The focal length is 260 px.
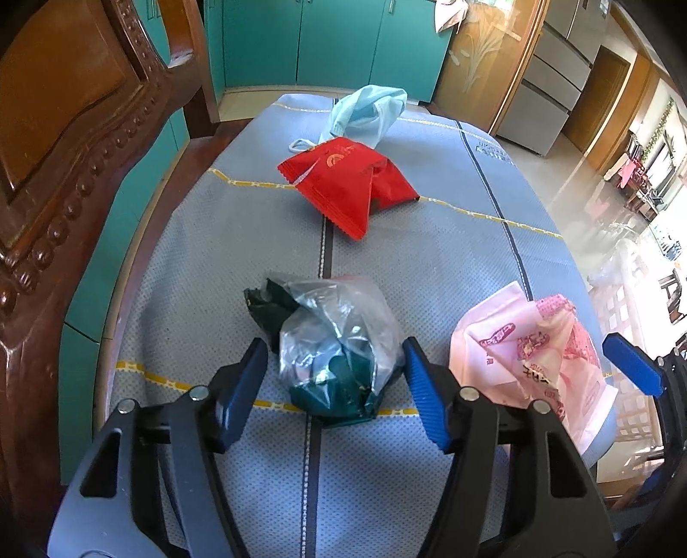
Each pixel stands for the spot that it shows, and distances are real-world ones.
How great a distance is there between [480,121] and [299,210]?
125.9 centimetres

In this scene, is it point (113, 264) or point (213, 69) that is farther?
point (213, 69)

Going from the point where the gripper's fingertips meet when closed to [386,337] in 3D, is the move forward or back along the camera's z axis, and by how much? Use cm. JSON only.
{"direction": "back", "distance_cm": 2.6}

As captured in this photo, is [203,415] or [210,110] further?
[210,110]

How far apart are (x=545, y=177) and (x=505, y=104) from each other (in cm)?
89.9

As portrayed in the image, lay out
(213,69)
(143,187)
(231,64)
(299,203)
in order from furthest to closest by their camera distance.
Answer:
(231,64) → (213,69) → (143,187) → (299,203)

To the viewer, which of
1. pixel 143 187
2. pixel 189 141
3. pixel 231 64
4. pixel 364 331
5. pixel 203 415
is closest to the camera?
pixel 203 415

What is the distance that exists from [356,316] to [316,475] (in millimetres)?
84

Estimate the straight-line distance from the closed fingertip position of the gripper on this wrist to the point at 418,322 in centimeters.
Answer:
5.5

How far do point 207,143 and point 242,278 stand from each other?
0.614 ft

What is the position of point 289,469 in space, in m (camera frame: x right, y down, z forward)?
(-0.021, 0.094, 0.102)

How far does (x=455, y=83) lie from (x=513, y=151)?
26.11 inches

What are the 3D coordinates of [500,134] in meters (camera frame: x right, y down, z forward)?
(1.127, -0.961, 1.327)

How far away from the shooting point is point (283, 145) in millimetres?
227

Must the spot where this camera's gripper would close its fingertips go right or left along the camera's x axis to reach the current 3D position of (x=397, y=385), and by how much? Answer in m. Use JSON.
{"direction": "right", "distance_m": 0.035}

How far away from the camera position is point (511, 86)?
2.249 feet

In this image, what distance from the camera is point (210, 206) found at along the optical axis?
0.17 meters

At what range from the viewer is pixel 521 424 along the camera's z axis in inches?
2.33

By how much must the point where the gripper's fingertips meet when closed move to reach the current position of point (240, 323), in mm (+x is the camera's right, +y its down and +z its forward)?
(-51, -9, 8)

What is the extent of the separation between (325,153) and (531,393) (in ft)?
0.63

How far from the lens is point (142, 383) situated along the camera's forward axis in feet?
0.32

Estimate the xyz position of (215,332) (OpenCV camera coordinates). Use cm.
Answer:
(-6.5, 3.1, 13.4)

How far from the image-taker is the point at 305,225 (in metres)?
0.18

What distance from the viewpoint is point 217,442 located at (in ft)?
0.20

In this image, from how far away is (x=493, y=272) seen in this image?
175 mm

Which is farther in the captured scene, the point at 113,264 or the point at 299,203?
the point at 113,264

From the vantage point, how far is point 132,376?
9.4 cm
